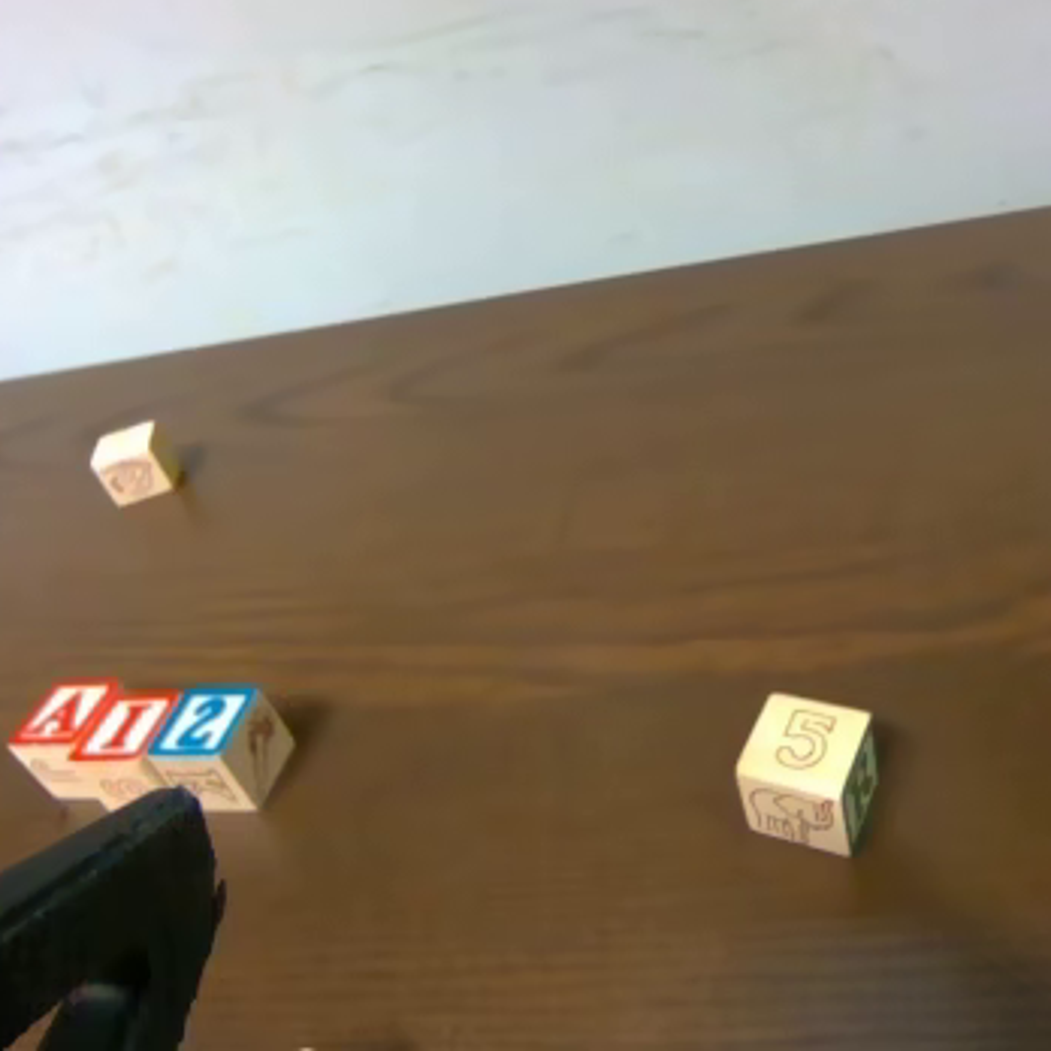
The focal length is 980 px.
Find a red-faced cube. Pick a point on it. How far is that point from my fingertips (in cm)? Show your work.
Where the fingertips would meet: pixel (668, 862), depth ≈ 9.5 cm
Red-faced cube: pixel (80, 702), depth ≈ 34.7 cm
Forward = object depth − fingertip depth = 34.7 − 9.5 = 25.2 cm
Right of the fingertips ≈ -21.0 cm
Down from the fingertips ≈ 3.6 cm
Total distance = √(forward² + right² + down²) = √(25.2² + (-21.0)² + 3.6²) = 33.0 cm
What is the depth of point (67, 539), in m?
0.502
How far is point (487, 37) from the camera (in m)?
0.570
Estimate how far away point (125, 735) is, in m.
0.328
